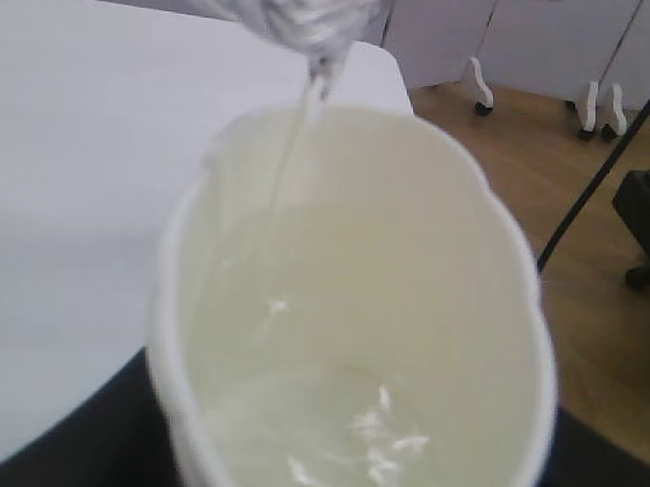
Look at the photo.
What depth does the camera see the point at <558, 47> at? 1.87 meters
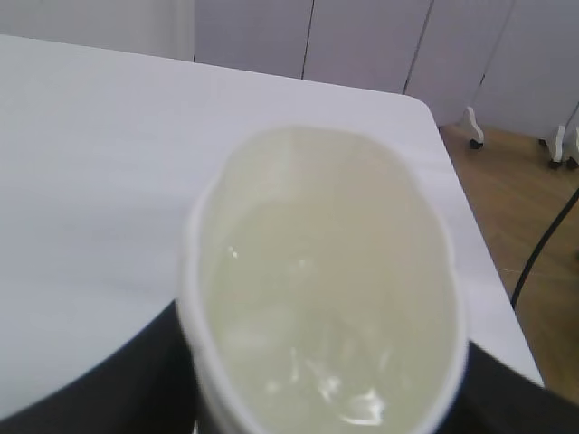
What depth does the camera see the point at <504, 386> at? 0.07 meters
